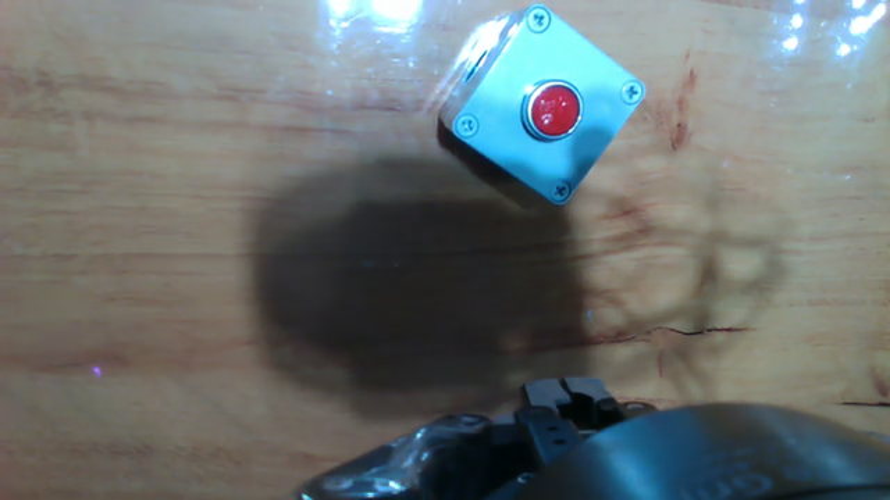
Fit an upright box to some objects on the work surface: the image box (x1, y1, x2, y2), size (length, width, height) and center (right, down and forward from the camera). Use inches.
- metal box with red button: [439, 6, 645, 204]; [3.1, 2.9, 3.8]; [1.8, -3.2, 13.8] in

